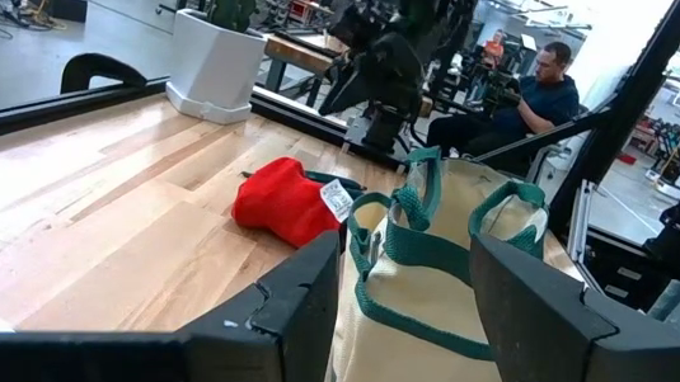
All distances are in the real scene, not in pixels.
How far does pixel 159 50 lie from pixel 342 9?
12.530 ft

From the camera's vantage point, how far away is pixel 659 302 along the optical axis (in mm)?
768

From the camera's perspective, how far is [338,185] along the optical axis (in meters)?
0.404

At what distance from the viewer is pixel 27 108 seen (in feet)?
1.509

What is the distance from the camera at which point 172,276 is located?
33.5cm

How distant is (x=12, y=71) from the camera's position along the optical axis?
256.5 cm

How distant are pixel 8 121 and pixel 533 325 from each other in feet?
1.719

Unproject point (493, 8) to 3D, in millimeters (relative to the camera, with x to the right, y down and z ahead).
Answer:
(1391, -1653, 3593)

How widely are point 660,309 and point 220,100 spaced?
0.906 m

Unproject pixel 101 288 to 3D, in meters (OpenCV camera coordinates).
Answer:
(-0.168, 0.069, 0.302)

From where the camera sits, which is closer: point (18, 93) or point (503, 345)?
point (503, 345)

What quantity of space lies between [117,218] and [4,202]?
3.15 inches

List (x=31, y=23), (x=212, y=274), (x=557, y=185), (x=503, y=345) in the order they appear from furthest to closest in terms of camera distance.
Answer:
(x=31, y=23) → (x=557, y=185) → (x=212, y=274) → (x=503, y=345)

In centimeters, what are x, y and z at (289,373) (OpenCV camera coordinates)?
(-0.8, 2.8, 6.4)

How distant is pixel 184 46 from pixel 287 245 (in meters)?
0.373

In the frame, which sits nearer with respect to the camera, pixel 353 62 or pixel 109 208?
pixel 109 208

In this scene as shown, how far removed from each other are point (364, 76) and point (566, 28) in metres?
3.780

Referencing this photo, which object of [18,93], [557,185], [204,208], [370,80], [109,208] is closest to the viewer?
[109,208]

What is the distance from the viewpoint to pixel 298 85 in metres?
2.329

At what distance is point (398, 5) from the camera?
0.519 metres

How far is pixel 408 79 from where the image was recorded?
1.662 feet

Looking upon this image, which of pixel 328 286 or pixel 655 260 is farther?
pixel 655 260

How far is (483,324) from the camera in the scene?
94 mm
